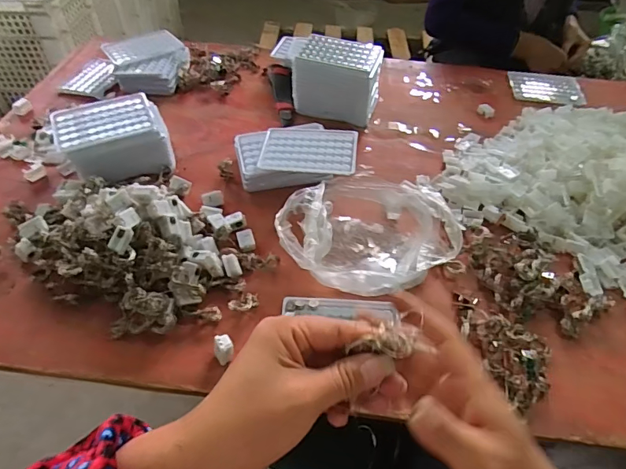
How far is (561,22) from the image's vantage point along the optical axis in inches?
42.47

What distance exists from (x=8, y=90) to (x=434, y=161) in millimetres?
1154

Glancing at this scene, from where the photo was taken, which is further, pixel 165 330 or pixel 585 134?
pixel 585 134

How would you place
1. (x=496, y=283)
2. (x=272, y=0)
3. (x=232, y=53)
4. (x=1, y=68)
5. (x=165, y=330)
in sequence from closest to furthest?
(x=165, y=330), (x=496, y=283), (x=232, y=53), (x=1, y=68), (x=272, y=0)

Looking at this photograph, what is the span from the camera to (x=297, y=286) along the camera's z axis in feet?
1.750

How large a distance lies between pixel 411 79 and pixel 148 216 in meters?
0.589

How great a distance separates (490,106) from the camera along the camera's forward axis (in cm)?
76.2

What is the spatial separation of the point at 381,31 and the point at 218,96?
5.040 feet

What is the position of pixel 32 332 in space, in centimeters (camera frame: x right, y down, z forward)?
(-30.0, 10.5, 47.1)

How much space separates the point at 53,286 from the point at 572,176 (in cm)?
67.1

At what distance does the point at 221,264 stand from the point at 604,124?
60.7cm

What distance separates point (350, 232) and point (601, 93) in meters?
0.665

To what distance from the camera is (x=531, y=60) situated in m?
1.005

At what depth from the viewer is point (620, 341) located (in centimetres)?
49.0

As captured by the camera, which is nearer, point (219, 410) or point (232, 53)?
point (219, 410)

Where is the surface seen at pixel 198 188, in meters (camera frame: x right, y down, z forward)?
(-0.164, -0.066, 0.629)

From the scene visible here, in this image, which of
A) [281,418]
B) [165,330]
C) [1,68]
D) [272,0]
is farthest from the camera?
[272,0]

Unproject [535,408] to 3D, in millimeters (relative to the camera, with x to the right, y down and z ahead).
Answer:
(218, 170, 432)

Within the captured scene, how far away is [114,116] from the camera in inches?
24.45

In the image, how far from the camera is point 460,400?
0.277 meters

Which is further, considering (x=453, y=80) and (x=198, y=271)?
(x=453, y=80)

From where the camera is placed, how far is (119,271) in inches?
18.29

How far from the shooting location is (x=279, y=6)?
2.262 m
